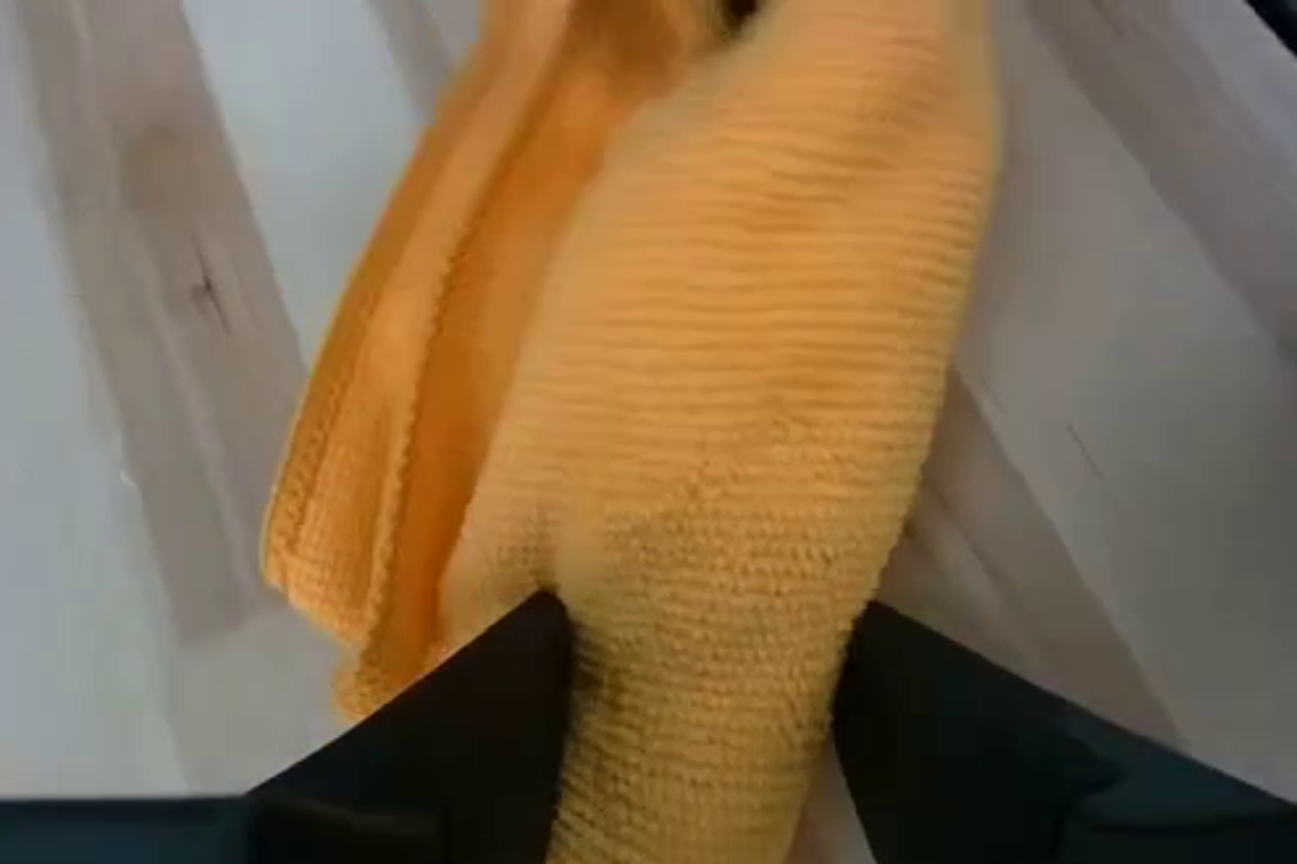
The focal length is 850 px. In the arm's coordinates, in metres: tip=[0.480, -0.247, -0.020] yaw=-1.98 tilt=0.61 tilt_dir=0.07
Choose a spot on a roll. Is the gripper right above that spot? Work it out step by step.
Roll: pixel (683, 395)
Going straight down, the gripper lands at: (689, 630)
Offset right in the picture ~ 0.002 m
Offset up in the picture ~ 0.027 m
Picture right, in the arm's axes = (cos(yaw), sin(yaw)) = (cos(-1.98), sin(-1.98)) = (-0.398, -0.917)
Picture up, in the arm's axes = (-sin(yaw), cos(yaw)) = (0.917, -0.398)
Move = offset right * picture right + offset up * picture up = 0.002 * (-0.398, -0.917) + 0.027 * (0.917, -0.398) = (0.024, -0.013) m
New position = tip + move = (0.480, -0.247) + (0.024, -0.013) = (0.504, -0.260) m
Length of the move = sqrt(0.024**2 + (-0.013)**2) = 0.027 m
Lined up (within 0.02 m)? 0.027 >= 0.02, so no
